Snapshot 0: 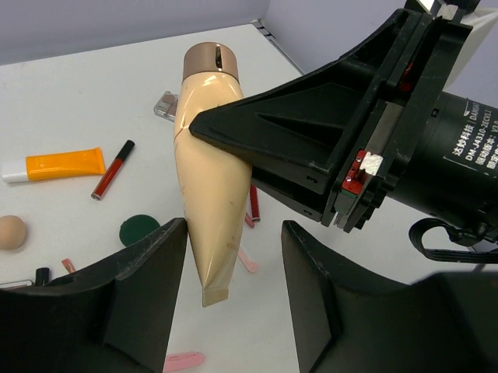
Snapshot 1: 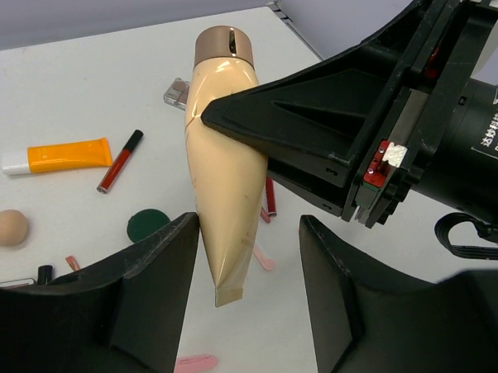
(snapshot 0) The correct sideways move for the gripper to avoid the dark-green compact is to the right.
